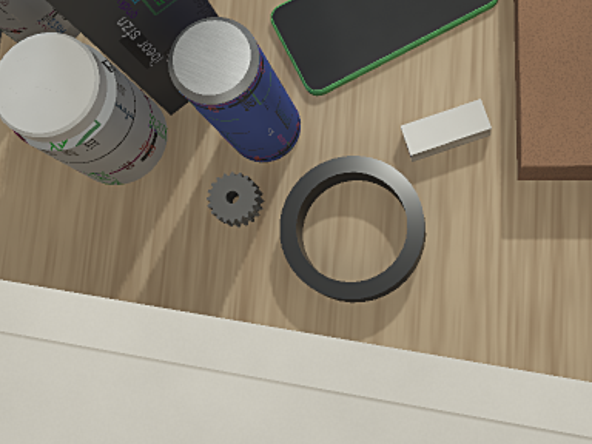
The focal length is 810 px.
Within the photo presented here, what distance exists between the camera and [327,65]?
0.590 meters

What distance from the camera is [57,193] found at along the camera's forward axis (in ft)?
2.033

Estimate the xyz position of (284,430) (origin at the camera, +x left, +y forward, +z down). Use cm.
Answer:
(0.3, 23.4, 6.0)

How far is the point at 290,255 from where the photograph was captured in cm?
55.2

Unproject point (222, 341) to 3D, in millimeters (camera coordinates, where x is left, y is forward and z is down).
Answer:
(21, 242, 35)

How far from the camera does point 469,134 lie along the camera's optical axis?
21.65 inches

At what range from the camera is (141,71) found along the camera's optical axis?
542mm

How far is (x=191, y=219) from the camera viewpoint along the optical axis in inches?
23.47

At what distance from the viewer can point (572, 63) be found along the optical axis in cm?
52.4

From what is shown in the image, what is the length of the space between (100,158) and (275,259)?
0.439ft

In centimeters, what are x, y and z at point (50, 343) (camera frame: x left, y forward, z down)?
(7.2, 25.3, 3.6)

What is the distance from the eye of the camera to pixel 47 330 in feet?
0.832

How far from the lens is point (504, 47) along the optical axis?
575 mm
